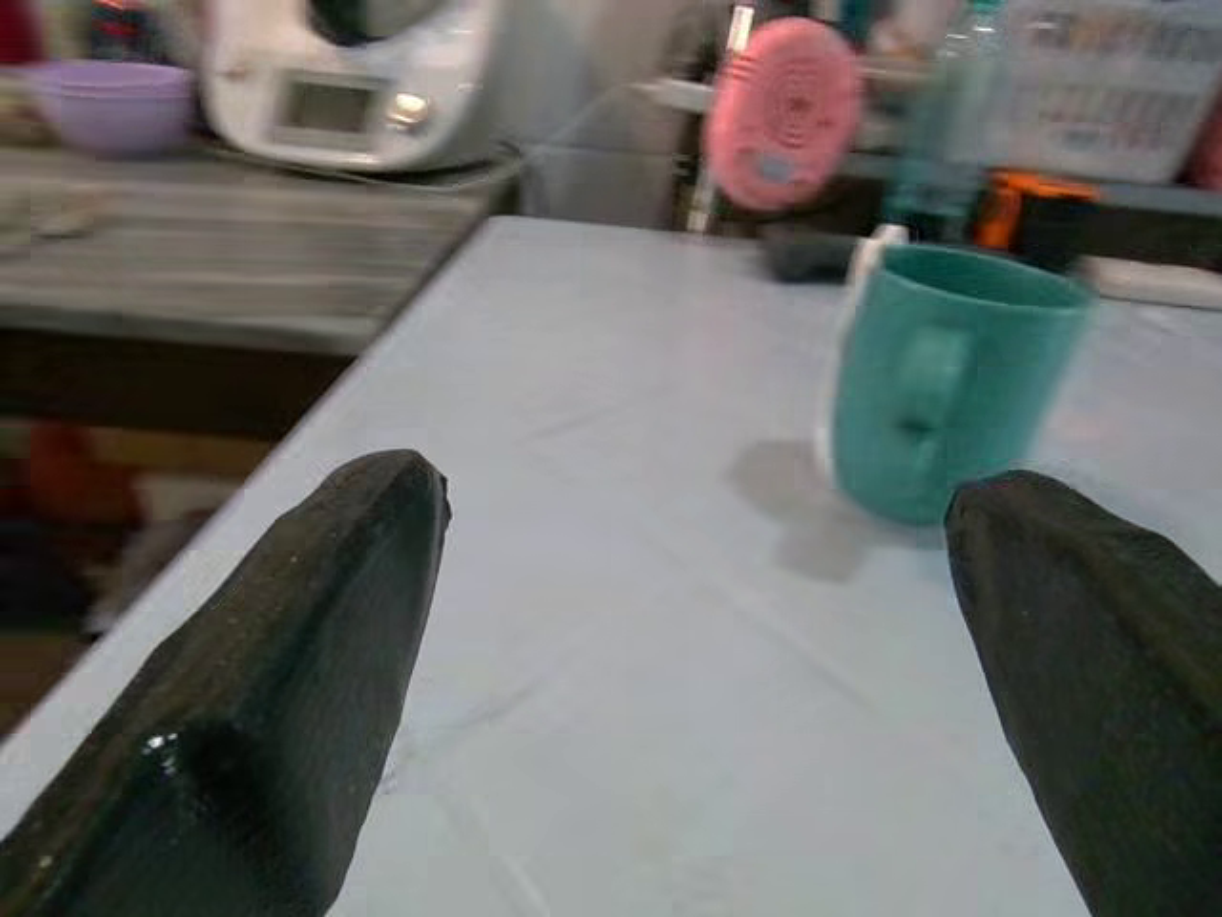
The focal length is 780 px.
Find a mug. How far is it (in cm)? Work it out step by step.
Location: (948, 381)
Opposite edges: (838, 356), (1045, 417)
Span in the image = √((1045 - 838)² + (417 - 356)²) = 216 px
Physical span ≈ 7.4 cm
Depth = focal length × physical span / span in the image = 780 × 7.4 / 216 = 26.7 cm
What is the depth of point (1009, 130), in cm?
68.5
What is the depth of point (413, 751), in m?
0.184
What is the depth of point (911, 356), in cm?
26.9
